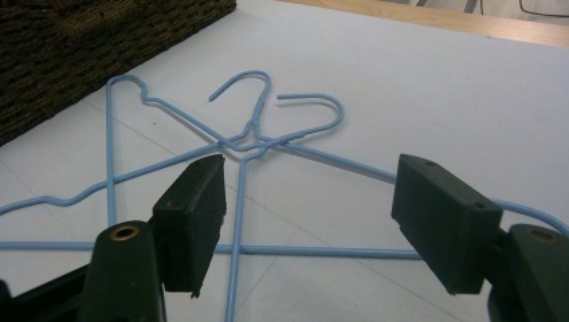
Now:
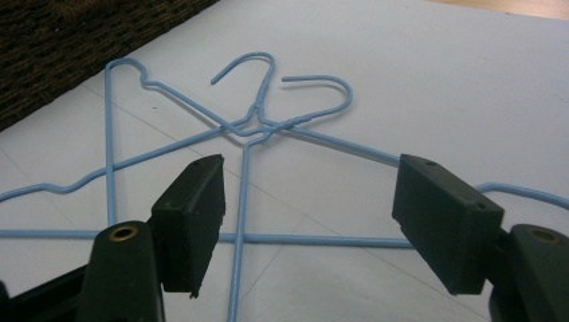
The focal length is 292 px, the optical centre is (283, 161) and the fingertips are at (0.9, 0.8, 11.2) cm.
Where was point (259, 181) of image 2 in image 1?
[255, 195]
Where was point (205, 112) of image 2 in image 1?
[204, 127]
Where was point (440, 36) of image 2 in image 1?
[427, 58]
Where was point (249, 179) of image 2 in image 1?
[246, 193]
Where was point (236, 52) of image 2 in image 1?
[234, 71]
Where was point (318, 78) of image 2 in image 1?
[312, 96]
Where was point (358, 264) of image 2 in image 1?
[350, 275]
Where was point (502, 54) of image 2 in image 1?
[484, 75]
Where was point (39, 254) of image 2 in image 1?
[40, 265]
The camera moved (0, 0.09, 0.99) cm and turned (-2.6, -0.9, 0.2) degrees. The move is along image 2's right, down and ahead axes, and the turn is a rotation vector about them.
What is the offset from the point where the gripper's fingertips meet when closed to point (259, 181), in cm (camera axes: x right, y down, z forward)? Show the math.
Same point in image 1: (255, 195)
Lens distortion: small
Without the rotation = (255, 195) rotated by (2.6, 0.9, -0.2) degrees = (260, 182)
Parallax in x = 260 - 259 = 1 px, too small to triangulate
Depth: about 20.1 cm
Right of the camera = (x - centre x) * depth / focal length = (259 - 283) * 20.1 / 292 = -1.7 cm
Down from the camera = (y - centre y) * depth / focal length = (181 - 161) * 20.1 / 292 = 1.4 cm
From the fingertips = (right, down, depth) - fingertips = (-1.7, 1.4, 20.1) - (0.9, 0.8, 11.2) = (-2.6, 0.6, 8.9) cm
Between the fingers? no
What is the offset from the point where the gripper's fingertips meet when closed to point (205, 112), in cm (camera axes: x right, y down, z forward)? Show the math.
Same point in image 1: (204, 127)
Lens distortion: small
Without the rotation = (204, 127) rotated by (2.6, 0.9, -0.2) degrees = (208, 114)
Parallax in x = 208 - 205 = 3 px, too small to triangulate
Depth: about 24.9 cm
Right of the camera = (x - centre x) * depth / focal length = (205 - 283) * 24.9 / 292 = -6.7 cm
Down from the camera = (y - centre y) * depth / focal length = (112 - 161) * 24.9 / 292 = -4.2 cm
From the fingertips = (right, down, depth) - fingertips = (-6.7, -4.2, 24.9) - (0.9, 0.8, 11.2) = (-7.6, -5.0, 13.7) cm
Between the fingers? no
